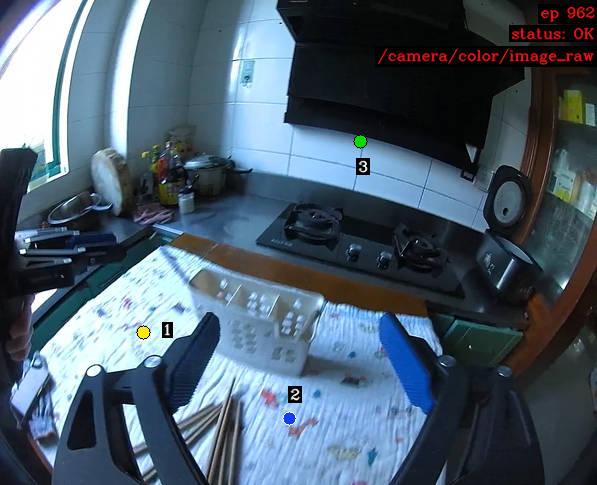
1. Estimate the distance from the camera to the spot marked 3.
90.9 cm.
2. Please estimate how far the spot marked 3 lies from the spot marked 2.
101.8 cm.
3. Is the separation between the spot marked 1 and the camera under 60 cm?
Yes.
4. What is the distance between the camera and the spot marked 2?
28.1 cm.
